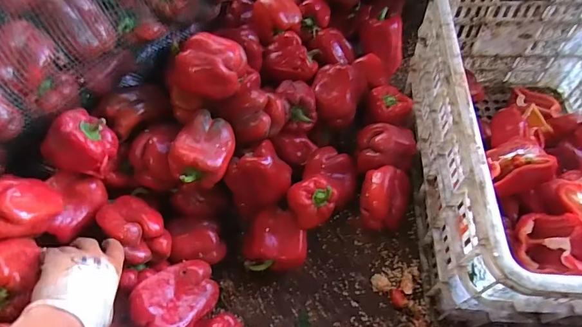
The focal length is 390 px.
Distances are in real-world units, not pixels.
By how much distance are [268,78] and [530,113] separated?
1.594 feet

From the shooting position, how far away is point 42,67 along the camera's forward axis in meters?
0.55

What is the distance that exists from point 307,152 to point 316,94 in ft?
0.34

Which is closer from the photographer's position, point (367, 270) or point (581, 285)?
point (581, 285)

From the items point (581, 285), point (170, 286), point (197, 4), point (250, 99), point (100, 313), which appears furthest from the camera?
point (197, 4)

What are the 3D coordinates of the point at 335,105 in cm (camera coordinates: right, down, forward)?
(7.8, -10.2, 68.5)

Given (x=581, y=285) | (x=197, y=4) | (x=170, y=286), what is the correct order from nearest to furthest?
(x=581, y=285) → (x=170, y=286) → (x=197, y=4)

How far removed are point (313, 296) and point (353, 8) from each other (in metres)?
0.60

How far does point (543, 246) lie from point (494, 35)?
0.39 meters

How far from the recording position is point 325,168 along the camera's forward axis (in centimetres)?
67.3

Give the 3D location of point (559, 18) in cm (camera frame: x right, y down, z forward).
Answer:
(45.2, -24.5, 65.7)

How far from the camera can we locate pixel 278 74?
2.427ft

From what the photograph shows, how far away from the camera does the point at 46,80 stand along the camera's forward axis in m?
0.56

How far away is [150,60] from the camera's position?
750 millimetres

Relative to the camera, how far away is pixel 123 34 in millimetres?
621

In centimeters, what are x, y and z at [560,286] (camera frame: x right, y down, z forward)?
(24.7, 11.3, 35.7)

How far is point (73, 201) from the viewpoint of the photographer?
1.937 ft

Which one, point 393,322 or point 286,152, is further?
point 286,152

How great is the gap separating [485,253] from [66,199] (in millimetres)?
572

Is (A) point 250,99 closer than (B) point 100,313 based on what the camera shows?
No

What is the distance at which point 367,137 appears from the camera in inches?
26.68

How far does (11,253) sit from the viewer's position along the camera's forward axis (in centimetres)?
48.2

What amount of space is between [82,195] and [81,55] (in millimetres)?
213
